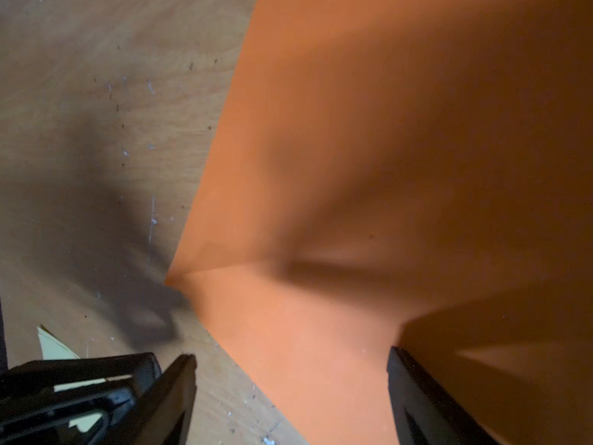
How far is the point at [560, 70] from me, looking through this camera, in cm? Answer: around 7 cm
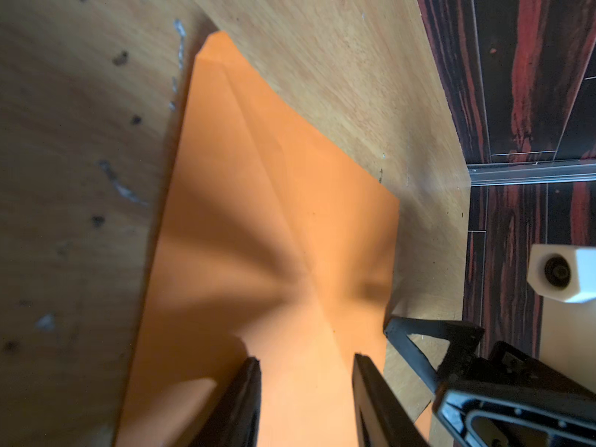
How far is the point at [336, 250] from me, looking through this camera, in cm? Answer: around 14 cm
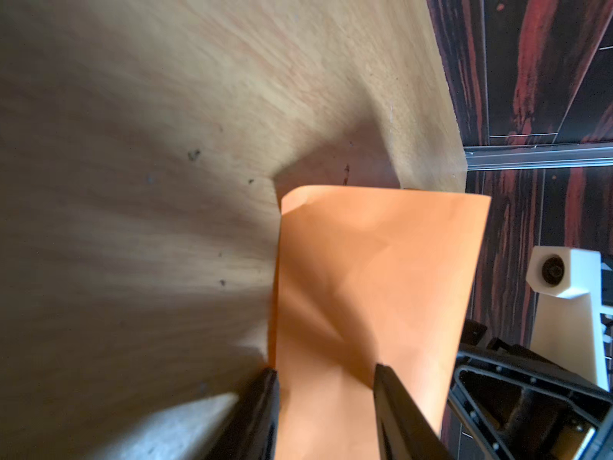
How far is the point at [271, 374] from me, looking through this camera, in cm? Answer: around 9 cm
